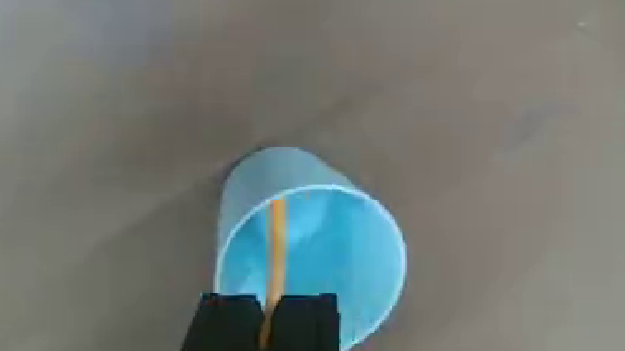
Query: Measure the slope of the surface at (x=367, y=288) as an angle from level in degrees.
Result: 86°
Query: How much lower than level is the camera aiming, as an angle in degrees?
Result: 64°
